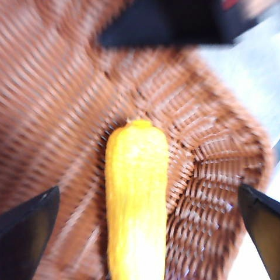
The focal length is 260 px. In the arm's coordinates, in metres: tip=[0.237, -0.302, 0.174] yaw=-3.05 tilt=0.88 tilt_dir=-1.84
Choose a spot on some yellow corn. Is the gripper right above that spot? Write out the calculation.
Yellow corn: at (136, 198)
Going straight down, the gripper lands at: (110, 218)
Offset right in the image ≈ 0.015 m
Offset up in the image ≈ 0.013 m
Image right, in the arm's axes = (cos(yaw), sin(yaw)) = (cos(-3.05), sin(-3.05)) = (-0.996, -0.091)
Image up, in the arm's axes = (-sin(yaw), cos(yaw)) = (0.091, -0.996)
Move = offset right * image right + offset up * image up = 0.015 * (-0.996, -0.091) + 0.013 * (0.091, -0.996) = (-0.014, -0.014) m
New position = tip + move = (0.237, -0.302) + (-0.014, -0.014) = (0.223, -0.316) m
Distance to move = sqrt((-0.014)^2 + (-0.014)^2) = 0.01980 m
Lined up (within 0.02 m)? 0.01980 < 0.02, so yes
